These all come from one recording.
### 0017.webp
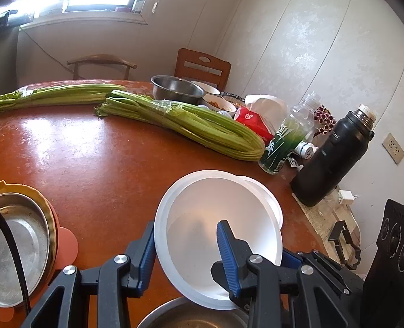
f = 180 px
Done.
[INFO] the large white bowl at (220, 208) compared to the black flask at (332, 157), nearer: the large white bowl
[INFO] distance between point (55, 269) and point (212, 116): 0.39m
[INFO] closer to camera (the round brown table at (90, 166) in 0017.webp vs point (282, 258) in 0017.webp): point (282, 258) in 0017.webp
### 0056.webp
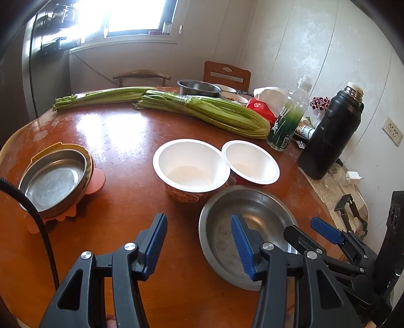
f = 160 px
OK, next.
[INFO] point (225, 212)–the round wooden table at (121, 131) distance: 0.29m
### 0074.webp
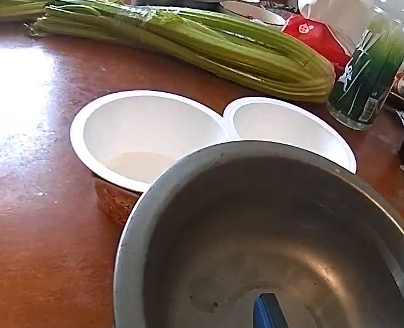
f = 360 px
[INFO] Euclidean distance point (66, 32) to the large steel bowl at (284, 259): 0.42m
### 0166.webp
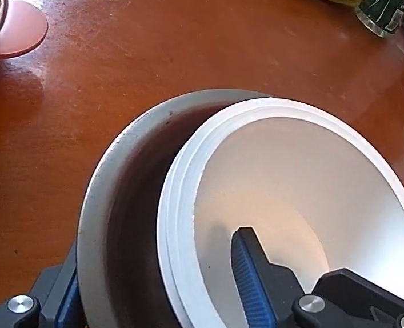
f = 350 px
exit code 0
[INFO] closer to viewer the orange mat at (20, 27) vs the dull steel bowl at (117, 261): the dull steel bowl
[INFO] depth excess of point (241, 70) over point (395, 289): 0.13m
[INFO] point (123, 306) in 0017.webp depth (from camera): 0.05m
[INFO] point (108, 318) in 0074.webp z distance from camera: 0.18m
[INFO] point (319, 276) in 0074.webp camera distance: 0.16m
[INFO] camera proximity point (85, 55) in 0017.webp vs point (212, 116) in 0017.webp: point (212, 116) in 0017.webp
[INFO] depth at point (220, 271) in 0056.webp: 0.13m
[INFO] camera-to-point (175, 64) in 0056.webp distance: 1.06m
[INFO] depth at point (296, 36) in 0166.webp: 0.31m
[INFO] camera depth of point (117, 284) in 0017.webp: 0.05m
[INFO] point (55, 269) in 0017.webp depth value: 0.10m
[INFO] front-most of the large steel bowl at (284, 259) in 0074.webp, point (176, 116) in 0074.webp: the large steel bowl at (284, 259) in 0074.webp
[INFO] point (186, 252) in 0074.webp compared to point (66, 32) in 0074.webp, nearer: point (186, 252) in 0074.webp
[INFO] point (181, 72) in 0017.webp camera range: 1.04m
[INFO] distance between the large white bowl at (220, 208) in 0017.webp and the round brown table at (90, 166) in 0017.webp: 0.22m
